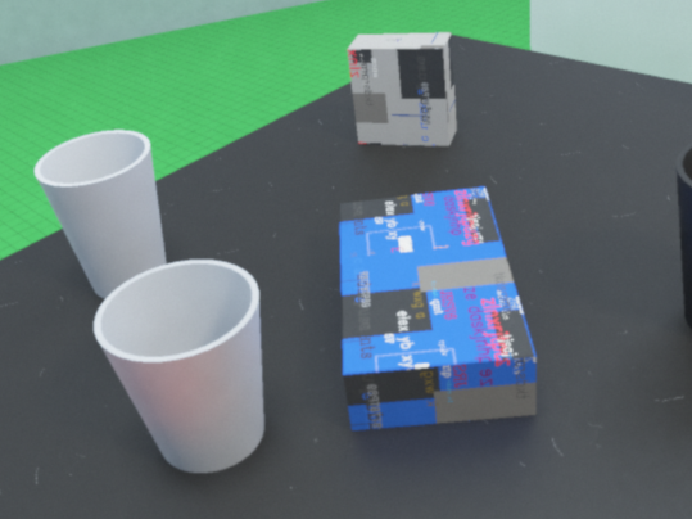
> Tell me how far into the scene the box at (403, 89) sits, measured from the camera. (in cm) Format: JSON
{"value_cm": 67.8}
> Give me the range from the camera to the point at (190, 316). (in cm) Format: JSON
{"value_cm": 45.7}
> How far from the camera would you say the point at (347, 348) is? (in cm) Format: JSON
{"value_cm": 44.4}
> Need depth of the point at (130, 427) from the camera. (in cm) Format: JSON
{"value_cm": 47.1}
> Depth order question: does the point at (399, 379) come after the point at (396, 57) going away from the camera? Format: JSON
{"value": false}
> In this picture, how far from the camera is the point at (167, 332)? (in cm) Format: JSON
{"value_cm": 45.6}
